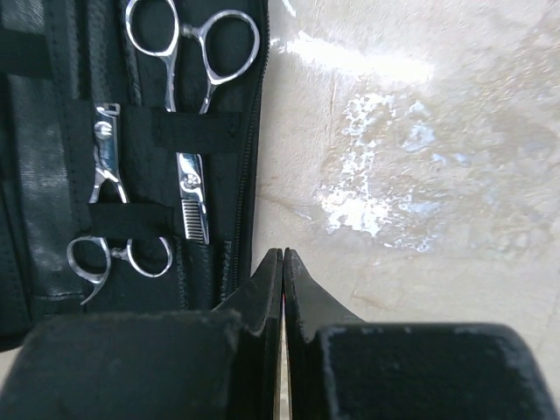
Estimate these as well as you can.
width of the strap at pixel <115, 220> (inches) = 0.7
farther from camera (the black case vs the strap at pixel <115, 220>) = strap
max dimension of the strap at pixel <115, 220> (inches) = 1.6
